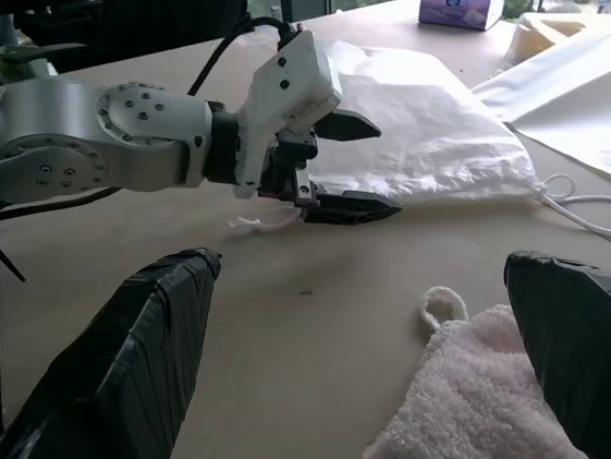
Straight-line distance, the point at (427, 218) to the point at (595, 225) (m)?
0.117
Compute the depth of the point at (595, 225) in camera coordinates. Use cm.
30.3
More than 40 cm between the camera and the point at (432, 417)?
Nope.
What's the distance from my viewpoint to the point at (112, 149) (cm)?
24.1
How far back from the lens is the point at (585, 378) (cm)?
7.1
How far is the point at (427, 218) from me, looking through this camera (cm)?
32.9
